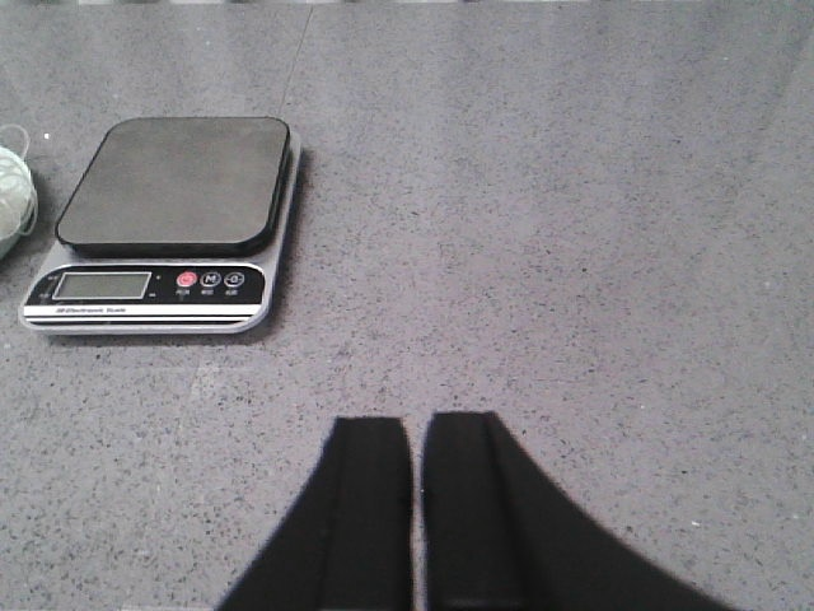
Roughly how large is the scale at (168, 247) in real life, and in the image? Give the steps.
Real size: about 14.2 cm
Opposite edges: (56, 225), (285, 225)
Size in the image = 285 - 56 = 229 px
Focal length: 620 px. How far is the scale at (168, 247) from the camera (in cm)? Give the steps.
Depth = focal length * real size / size in the image = 620 * 14.2 / 229 = 38.4 cm
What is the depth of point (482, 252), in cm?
43.1
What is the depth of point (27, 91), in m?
0.59
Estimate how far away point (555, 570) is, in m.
0.07
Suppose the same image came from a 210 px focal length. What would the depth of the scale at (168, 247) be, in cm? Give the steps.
Depth = focal length * real size / size in the image = 210 * 14.2 / 229 = 13.0 cm
